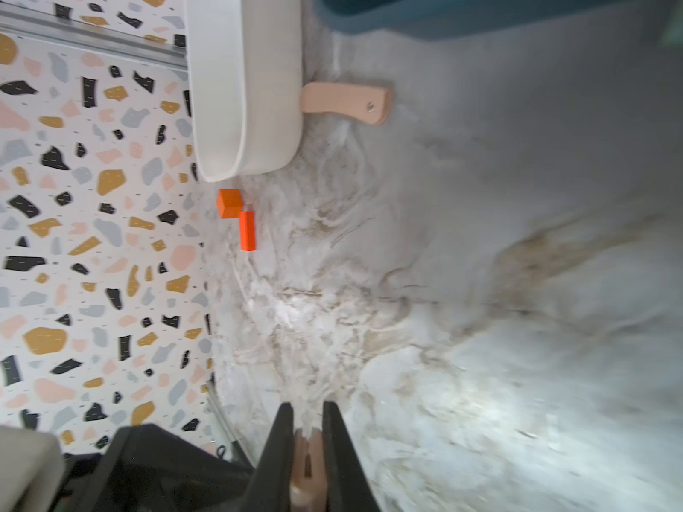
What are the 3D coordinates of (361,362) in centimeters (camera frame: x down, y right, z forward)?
(8.2, 1.5, 24.3)

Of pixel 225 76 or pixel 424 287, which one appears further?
pixel 225 76

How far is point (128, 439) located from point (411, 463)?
18.3cm

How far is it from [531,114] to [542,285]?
2.83 inches

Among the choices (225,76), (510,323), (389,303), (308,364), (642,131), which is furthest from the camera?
(225,76)

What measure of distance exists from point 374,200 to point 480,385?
12.4 centimetres

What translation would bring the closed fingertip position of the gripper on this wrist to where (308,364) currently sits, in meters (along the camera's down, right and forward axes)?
(0.058, -0.026, 0.211)

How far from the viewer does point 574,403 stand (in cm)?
13.9

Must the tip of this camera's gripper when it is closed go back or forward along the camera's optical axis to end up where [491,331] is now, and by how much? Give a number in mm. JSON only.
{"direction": "forward", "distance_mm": 67}

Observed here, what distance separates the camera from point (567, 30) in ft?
0.41

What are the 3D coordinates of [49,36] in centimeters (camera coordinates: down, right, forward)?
(-35.7, -50.8, 44.0)

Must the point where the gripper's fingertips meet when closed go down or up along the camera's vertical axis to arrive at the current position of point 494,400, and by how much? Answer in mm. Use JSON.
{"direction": "down", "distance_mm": 22}

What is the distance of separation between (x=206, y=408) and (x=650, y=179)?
86.3cm

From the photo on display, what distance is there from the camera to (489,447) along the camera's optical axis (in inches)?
6.66

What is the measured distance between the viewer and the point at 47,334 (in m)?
0.50

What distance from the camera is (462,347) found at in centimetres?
17.5

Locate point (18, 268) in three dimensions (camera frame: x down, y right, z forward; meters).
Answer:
(0.021, -0.599, 0.466)

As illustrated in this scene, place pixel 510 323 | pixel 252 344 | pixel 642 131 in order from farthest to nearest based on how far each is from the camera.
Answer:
pixel 252 344
pixel 510 323
pixel 642 131

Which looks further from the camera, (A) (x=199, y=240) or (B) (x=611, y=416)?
(A) (x=199, y=240)

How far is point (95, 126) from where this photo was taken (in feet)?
1.68

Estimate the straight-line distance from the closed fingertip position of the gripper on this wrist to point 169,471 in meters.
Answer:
0.10

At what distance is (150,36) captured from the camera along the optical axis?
52.0 centimetres

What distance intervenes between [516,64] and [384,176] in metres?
0.09

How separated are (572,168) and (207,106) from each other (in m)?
0.35

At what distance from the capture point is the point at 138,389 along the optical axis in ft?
2.02

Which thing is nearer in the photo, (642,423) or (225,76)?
(642,423)

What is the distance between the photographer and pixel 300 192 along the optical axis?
283 mm
